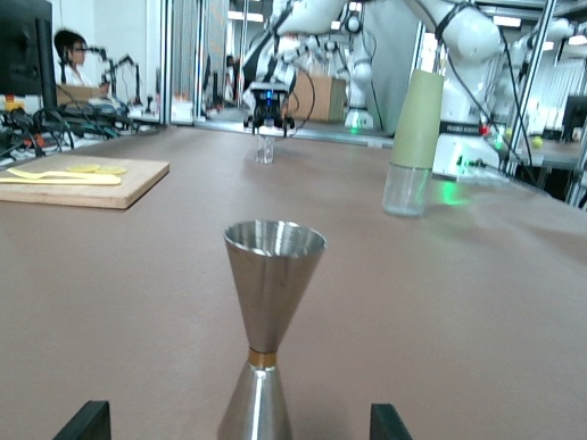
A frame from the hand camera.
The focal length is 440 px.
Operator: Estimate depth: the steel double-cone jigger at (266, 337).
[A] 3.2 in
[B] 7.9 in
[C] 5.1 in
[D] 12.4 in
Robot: [B] 7.9 in
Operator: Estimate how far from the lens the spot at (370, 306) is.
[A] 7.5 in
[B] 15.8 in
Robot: [B] 15.8 in
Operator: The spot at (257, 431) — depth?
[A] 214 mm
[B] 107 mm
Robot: [A] 214 mm
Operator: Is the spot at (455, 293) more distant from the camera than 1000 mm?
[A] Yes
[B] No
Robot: [B] No
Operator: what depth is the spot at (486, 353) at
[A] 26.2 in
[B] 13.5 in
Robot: [B] 13.5 in
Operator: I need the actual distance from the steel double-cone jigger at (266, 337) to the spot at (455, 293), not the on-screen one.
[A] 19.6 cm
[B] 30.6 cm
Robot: [B] 30.6 cm
